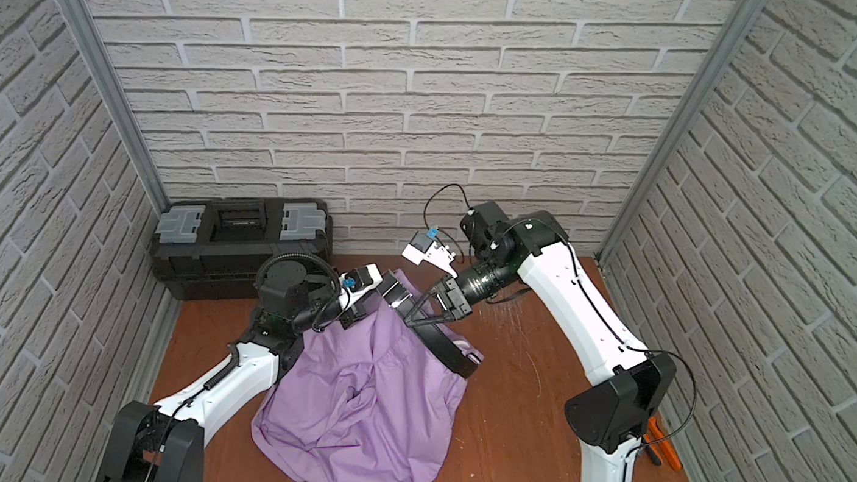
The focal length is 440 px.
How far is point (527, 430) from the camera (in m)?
0.916
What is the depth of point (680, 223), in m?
0.971
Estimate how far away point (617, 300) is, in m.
1.195
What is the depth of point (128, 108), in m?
0.937
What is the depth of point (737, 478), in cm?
81.8
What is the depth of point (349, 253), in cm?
122.7
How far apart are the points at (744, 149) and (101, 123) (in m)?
1.234
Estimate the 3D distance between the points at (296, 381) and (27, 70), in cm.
69.7
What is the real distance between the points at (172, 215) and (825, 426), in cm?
128.5
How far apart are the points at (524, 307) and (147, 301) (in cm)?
94.7
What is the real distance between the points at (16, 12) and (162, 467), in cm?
72.8
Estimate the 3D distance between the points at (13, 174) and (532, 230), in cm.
76.3
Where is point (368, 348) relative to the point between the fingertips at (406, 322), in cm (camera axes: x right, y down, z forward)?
-6.3, 5.7, 13.6
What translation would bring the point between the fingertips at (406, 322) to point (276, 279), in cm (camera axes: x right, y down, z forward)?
-19.3, -6.7, -6.9
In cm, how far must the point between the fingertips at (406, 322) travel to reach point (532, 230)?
23.8
